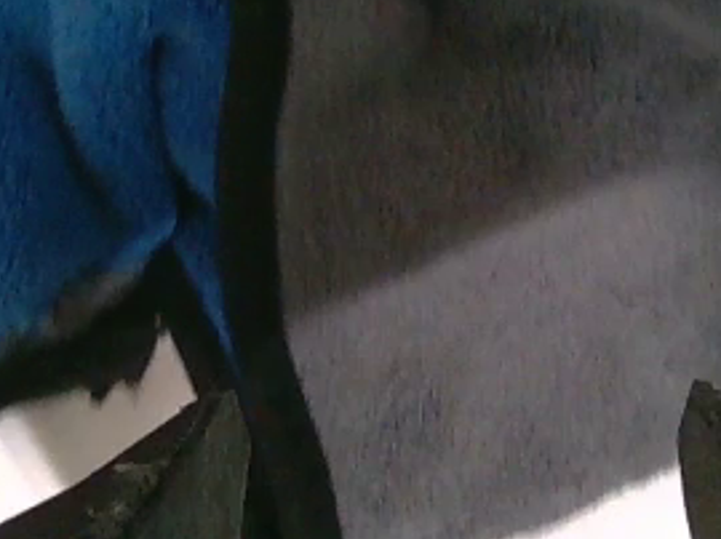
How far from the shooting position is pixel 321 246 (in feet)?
0.532

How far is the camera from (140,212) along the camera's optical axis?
0.176 metres

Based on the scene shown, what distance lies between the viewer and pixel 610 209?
6.78 inches

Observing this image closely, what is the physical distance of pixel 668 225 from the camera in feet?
0.567

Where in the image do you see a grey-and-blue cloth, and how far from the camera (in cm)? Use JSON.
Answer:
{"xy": [684, 12], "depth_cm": 14.4}

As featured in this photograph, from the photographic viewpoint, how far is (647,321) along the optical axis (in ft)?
0.610

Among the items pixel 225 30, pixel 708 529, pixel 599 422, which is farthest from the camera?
pixel 599 422

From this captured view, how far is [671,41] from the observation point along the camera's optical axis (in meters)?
0.149

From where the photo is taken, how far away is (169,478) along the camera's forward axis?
107mm

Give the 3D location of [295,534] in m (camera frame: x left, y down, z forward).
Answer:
(0.010, 0.043, 0.169)

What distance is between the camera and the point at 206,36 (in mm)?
156

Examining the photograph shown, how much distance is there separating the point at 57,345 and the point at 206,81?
0.048m

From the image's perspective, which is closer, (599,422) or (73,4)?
(73,4)

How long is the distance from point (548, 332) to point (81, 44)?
8.9 cm

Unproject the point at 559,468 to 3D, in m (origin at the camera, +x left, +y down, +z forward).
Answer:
(-0.036, 0.036, 0.188)

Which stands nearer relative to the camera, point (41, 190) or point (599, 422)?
point (41, 190)

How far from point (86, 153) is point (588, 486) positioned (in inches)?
4.23
